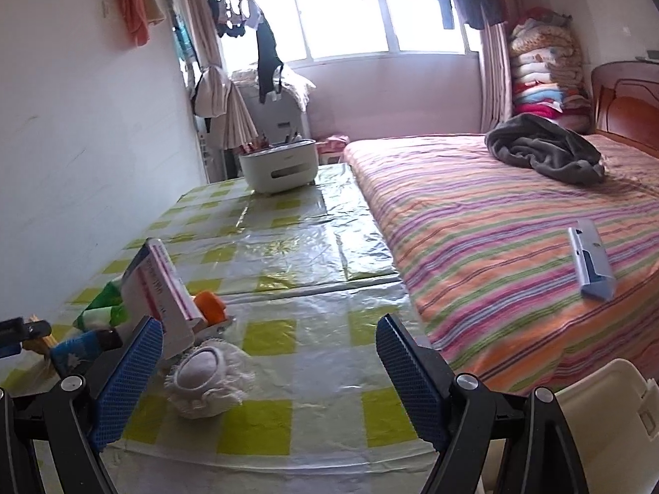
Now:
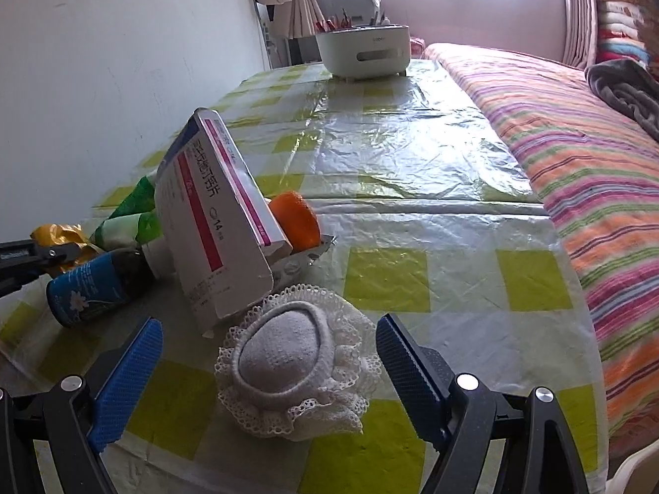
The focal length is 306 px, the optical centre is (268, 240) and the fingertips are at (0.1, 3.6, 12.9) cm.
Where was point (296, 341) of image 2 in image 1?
[205, 363]
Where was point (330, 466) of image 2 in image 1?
[235, 436]
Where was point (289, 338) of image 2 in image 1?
[201, 361]
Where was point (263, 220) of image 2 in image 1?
[189, 307]
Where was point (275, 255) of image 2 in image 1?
[196, 327]
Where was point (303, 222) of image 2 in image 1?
[215, 308]
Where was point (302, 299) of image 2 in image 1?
[209, 345]
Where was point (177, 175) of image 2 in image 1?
[136, 281]
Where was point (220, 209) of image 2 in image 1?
[163, 301]
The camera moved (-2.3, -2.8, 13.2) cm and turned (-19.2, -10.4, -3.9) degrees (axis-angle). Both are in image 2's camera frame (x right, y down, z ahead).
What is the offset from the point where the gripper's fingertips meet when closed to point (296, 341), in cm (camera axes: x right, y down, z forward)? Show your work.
In image 1: (205, 363)
Lens distortion: too large to triangulate
Estimated depth ≈ 12.4 cm
Right of the camera ≈ 1.2 cm
Down from the camera ≈ 4.3 cm
From the fingertips = (right, down, depth) - fingertips = (1.2, 4.3, 12.4) - (0.1, 3.6, 12.9) = (1.1, 0.7, -0.5) cm
Between the fingers? yes
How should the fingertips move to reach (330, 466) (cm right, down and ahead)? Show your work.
In image 1: (235, 436)
Lens distortion: large, but it mostly cancels out here
Without the rotation = (235, 436) rotated by (19.2, 10.4, 3.9) degrees = (284, 312)
Disparity in y = 312 - 466 = -154 px
Pixels from centre = 312 - 240 = 72 px
Depth = (focal length · move down - pixels from centre · move ahead) / disparity = (306 · (-2.8) - 72 · 13.2) / (-154) = (-856.8 - 950.4) / (-154) = -1807.2 / (-154) = 11.7 cm
Right of the camera ≈ 3.1 cm
Down from the camera ≈ 11.0 cm
From the fingertips = (right, down, depth) - fingertips = (3.1, 11.0, 11.7) - (0.1, 3.6, 12.9) = (3.0, 7.4, -1.2) cm
Between the fingers? no
